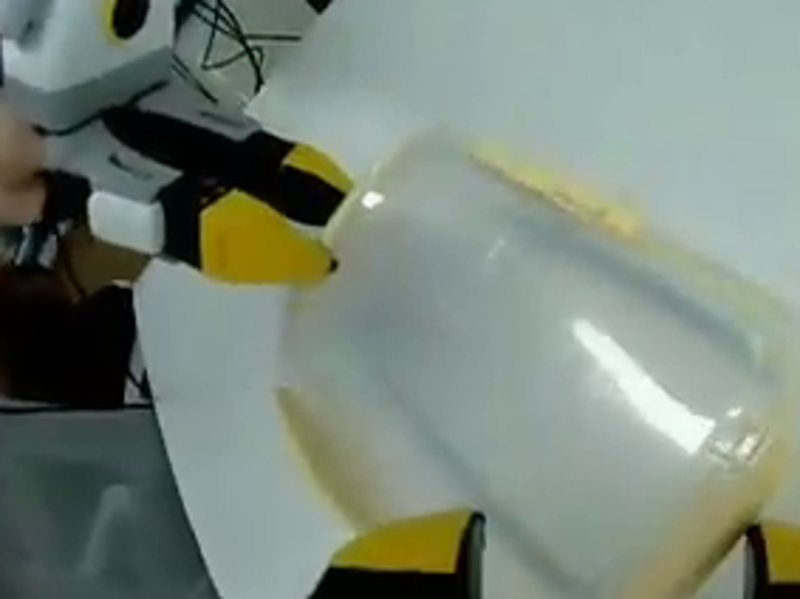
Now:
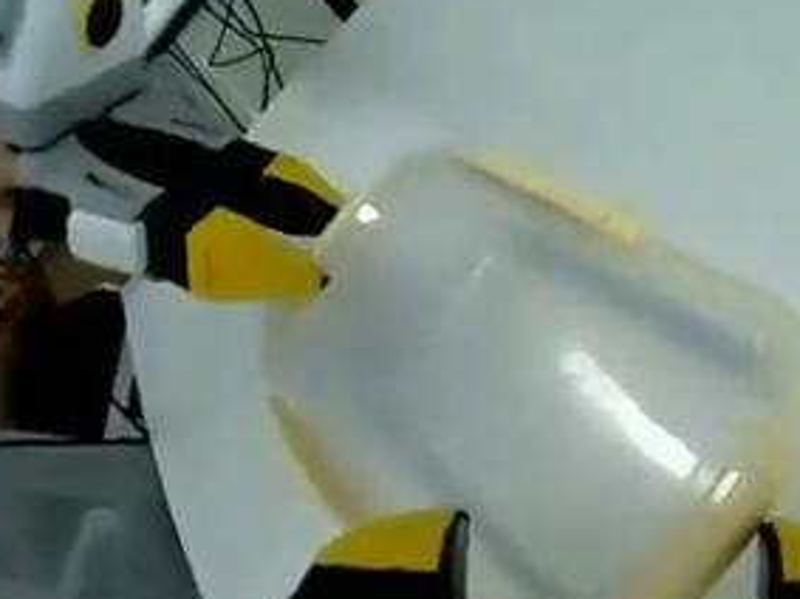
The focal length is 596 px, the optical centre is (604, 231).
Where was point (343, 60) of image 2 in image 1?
[320, 53]
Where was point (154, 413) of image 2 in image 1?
[159, 387]
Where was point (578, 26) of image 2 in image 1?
[506, 12]
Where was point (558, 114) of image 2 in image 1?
[483, 91]
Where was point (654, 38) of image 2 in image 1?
[566, 17]
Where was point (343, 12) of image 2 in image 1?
[319, 6]
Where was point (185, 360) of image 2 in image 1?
[187, 333]
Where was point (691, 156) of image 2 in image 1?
[583, 119]
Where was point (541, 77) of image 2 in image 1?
[473, 60]
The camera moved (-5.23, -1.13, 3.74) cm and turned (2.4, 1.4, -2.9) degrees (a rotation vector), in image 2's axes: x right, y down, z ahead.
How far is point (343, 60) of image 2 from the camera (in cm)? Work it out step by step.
Match in image 1: (320, 53)
Lens distortion: too large to triangulate
Depth by eye ≈ 48.0 cm
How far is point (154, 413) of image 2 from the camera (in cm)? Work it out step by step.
Match in image 1: (159, 387)
Lens distortion: too large to triangulate
Depth by eye ≈ 32.8 cm
